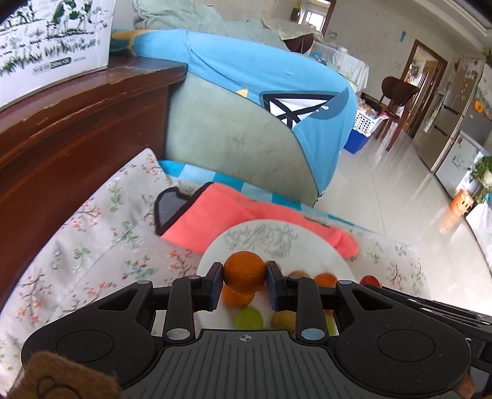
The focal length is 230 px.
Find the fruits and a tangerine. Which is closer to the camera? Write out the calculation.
Fruits: at (249, 318), depth ≈ 20.0 cm
Tangerine: at (244, 272), depth ≈ 13.4 cm
Comparison: 13.4 < 20.0
Answer: tangerine
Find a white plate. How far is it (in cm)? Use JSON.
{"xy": [215, 255], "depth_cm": 25.4}
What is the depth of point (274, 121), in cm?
34.5
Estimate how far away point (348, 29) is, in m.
2.958
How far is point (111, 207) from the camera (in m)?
0.259
